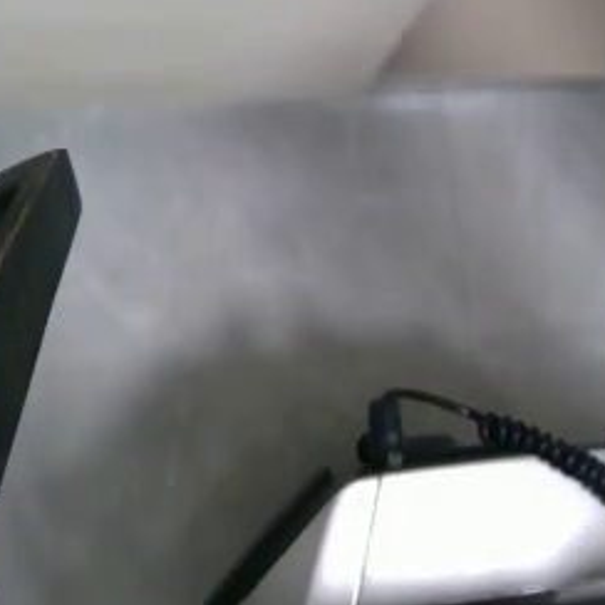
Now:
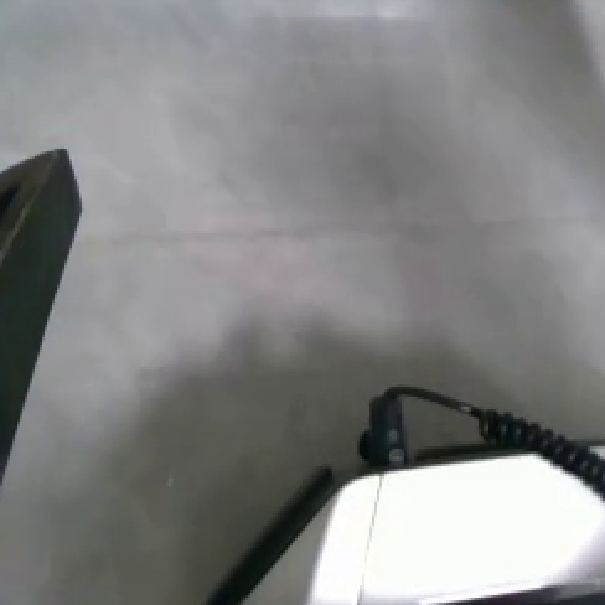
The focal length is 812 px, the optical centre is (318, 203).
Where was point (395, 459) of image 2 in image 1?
on the gripper
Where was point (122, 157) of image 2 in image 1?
[197, 274]
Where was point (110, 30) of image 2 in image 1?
[181, 140]
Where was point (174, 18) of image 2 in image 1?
[245, 125]
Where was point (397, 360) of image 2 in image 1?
hidden
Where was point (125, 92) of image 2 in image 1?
[197, 205]
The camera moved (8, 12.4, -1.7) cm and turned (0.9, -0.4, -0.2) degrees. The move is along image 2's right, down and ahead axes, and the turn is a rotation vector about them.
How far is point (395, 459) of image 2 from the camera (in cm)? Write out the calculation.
Match in image 1: it moves with the camera, so can't triangulate
Depth ≈ 55.5 cm
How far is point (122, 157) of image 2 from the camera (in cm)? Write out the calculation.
Match in image 1: (197, 274)
Lens distortion: small
Without the rotation = (197, 274) rotated by (-0.9, 0.4, 0.2) degrees = (202, 286)
Parallax in y = 286 − 157 = 129 px
Pixels from centre = 286 − 203 = 83 px
Depth = (focal length × move down − pixels from centre × move ahead) / parallax = (812 × 12.4 − 83 × (-1.7)) / 129 = (10068.8 − (-141.1)) / 129 = 10209.9 / 129 = 79.1 cm
